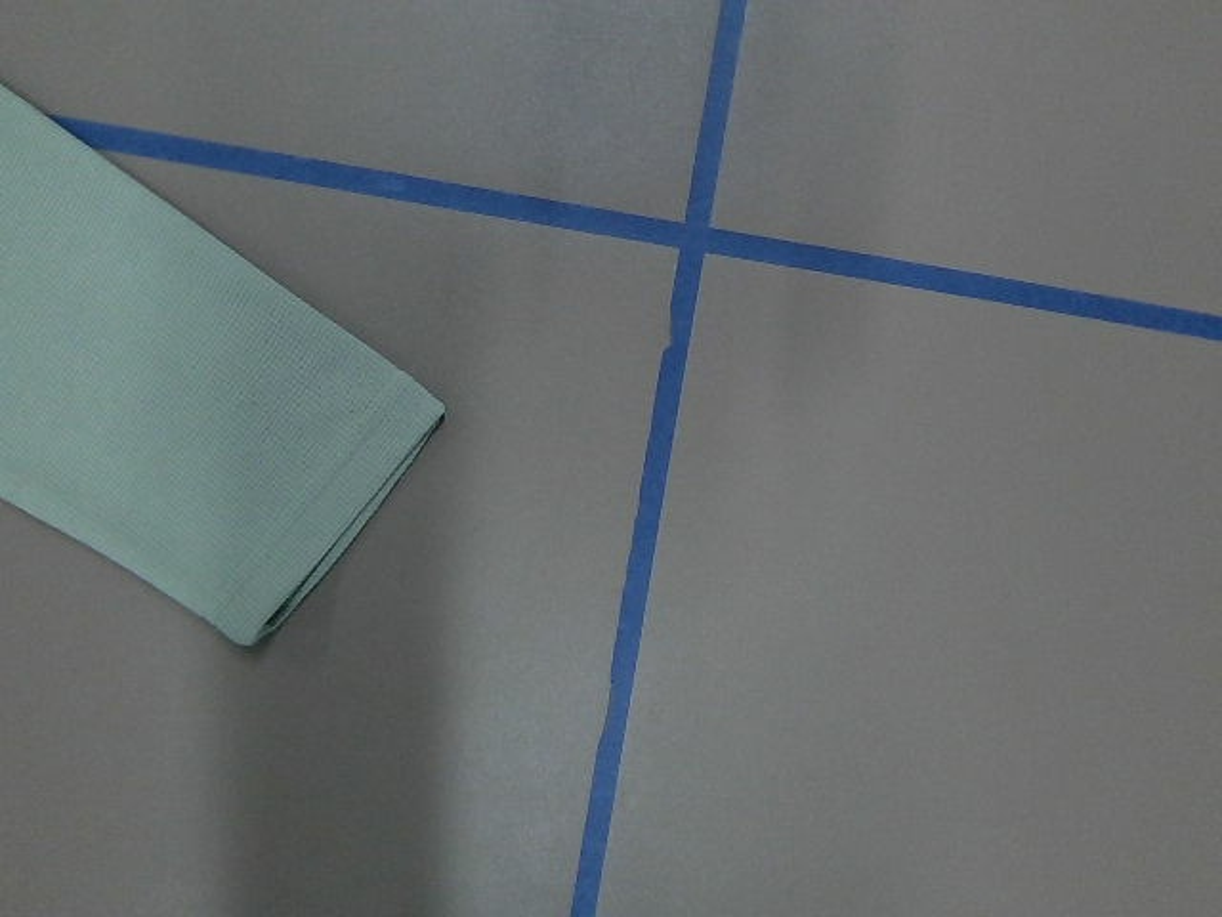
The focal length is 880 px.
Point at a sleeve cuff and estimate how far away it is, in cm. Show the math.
Pixel: (333, 512)
Opposite edges: (228, 637), (429, 394)
Apparent span = sqrt((429 - 228)^2 + (637 - 394)^2) = 315 px
Physical span ≈ 12.4 cm
Distance from the camera = focal length * physical span / apparent span = 880 * 12.4 / 315 = 34.6 cm
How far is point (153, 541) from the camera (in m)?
0.35
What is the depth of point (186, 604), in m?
0.35
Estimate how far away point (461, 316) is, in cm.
34.9
